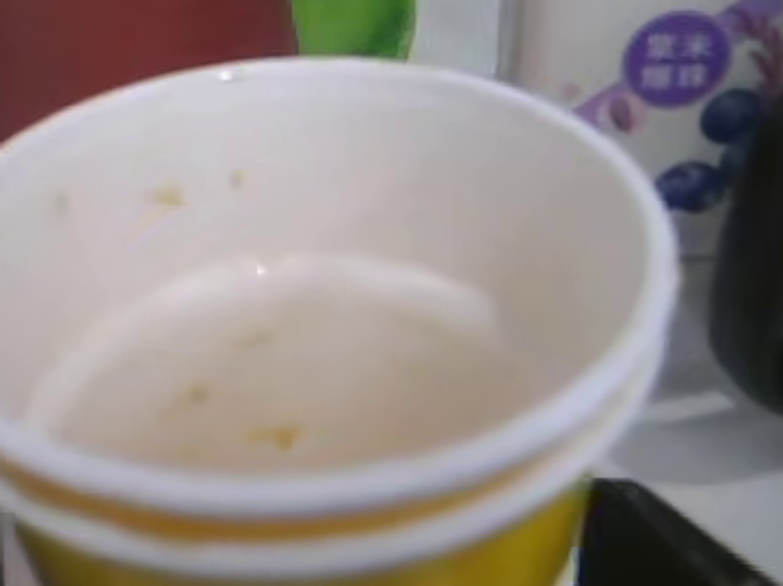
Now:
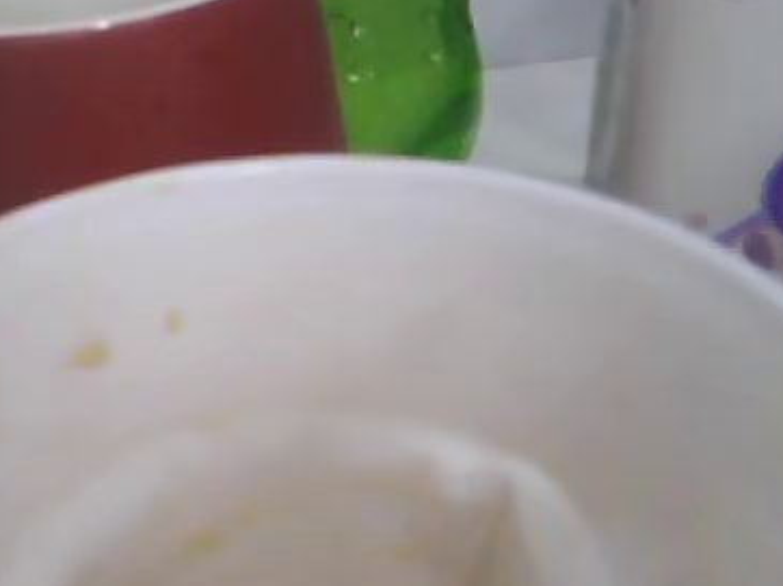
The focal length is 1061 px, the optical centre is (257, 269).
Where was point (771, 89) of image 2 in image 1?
out of view
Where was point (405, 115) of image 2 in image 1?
[352, 20]
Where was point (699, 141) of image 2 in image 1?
[571, 25]
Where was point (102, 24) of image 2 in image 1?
out of view
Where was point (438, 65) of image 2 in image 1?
out of view
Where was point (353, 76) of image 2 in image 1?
out of view
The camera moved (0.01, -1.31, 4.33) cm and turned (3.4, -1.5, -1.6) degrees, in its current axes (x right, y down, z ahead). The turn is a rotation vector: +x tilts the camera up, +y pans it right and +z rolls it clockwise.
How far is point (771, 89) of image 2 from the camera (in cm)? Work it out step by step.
In image 1: out of view, so can't triangulate
Depth ≈ 15.1 cm
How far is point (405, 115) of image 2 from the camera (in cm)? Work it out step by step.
In image 1: (352, 20)
Lens distortion: small
With the camera's turn undone = (352, 20) rotated by (-3.4, 1.5, 1.6) degrees = (385, 88)
Parallax in y = 88 - 115 = -27 px
Pixels from centre = 88 - 269 = -181 px
Depth = (focal length · move down - pixels from centre · move ahead) / parallax = (1061 · (-1.31) - (-181) · 4.33) / (-27) = (-1389.91 - (-783.73)) / (-27) = -606.18 / (-27) = 22.5 cm
